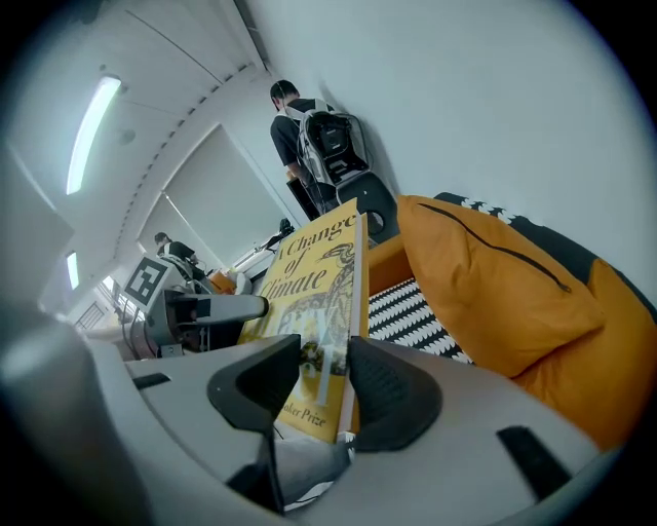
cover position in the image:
column 314, row 272
